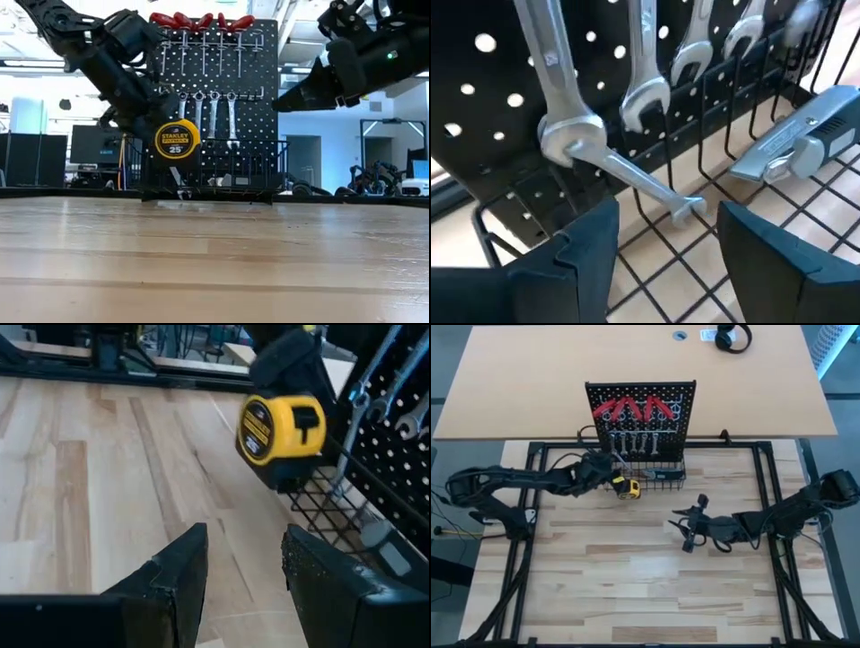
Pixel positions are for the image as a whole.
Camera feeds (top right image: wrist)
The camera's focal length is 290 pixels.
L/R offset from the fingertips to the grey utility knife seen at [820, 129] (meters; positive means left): -0.113
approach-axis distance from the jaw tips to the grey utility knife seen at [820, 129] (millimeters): 101
